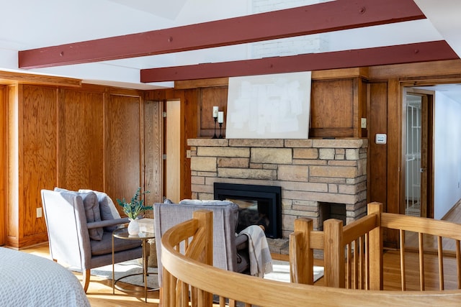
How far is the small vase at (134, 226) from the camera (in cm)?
428.5
